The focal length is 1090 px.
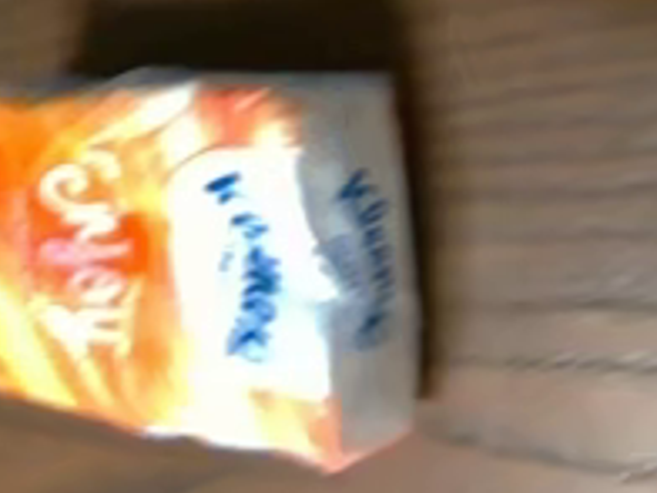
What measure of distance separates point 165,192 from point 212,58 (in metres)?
0.034

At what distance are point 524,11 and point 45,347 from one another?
88 mm

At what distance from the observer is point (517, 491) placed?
16.6 centimetres

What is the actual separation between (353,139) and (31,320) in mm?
61

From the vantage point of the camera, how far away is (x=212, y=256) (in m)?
0.150

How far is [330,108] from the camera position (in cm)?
14.7

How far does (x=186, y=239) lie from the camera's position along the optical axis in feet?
0.499

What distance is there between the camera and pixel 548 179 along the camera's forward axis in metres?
0.152

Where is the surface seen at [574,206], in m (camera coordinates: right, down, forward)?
(0.032, -0.006, 0.151)

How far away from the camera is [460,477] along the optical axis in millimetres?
171

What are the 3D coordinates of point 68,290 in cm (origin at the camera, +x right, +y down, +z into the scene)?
(-4.0, 0.7, 16.4)

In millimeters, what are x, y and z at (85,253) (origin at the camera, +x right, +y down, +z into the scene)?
(-37, 1, 162)

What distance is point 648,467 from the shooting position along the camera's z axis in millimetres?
155

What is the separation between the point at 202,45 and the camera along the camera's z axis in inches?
6.98

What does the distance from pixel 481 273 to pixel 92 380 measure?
0.060 m

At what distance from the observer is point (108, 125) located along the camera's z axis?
0.156 metres

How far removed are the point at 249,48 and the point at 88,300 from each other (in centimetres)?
4.7
